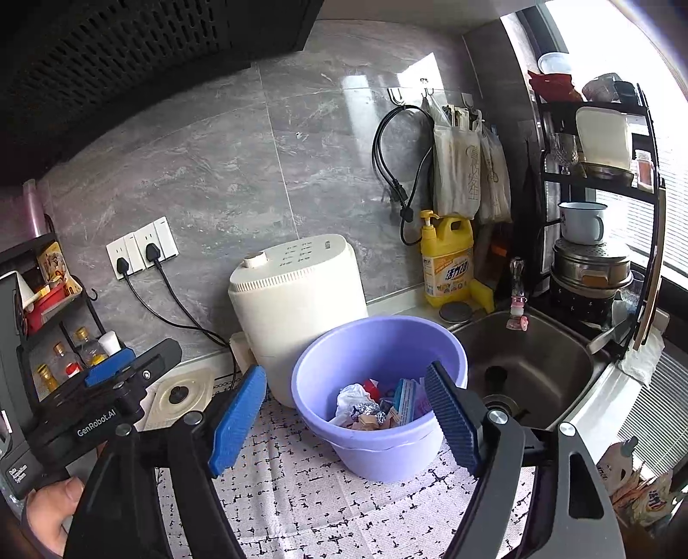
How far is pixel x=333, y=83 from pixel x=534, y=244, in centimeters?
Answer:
61.2
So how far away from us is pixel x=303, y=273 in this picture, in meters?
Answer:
0.336
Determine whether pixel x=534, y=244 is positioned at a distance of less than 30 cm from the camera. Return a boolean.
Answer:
false
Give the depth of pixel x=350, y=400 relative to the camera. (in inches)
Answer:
13.0
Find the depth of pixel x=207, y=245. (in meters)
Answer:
0.493
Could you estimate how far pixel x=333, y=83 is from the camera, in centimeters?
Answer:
43.8
